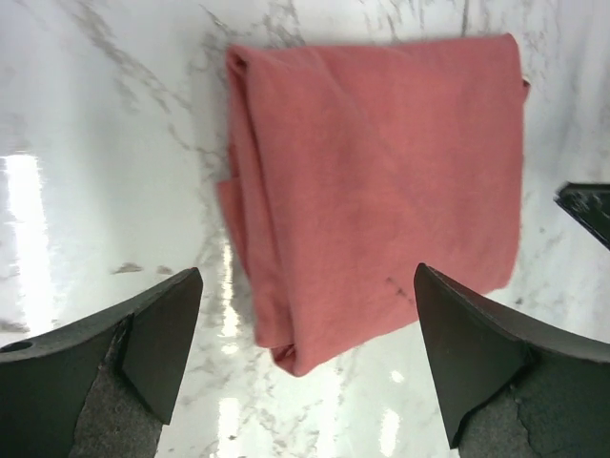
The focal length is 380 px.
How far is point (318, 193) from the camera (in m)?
0.216
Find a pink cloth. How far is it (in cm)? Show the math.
Location: (376, 156)
Edges: (368, 46), (380, 334)
Size in pixels = √((380 - 368)² + (334 - 46)²) = 288 px
Actual size ≈ 18.8 cm
Depth = focal length · actual size / size in pixels = 380 · 18.8 / 288 = 24.8 cm
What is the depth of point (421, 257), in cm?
25.7
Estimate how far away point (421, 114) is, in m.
0.256
